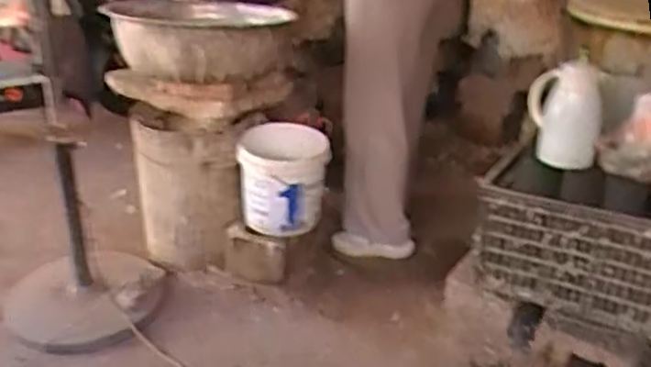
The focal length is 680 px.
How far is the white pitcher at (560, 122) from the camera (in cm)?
149.3
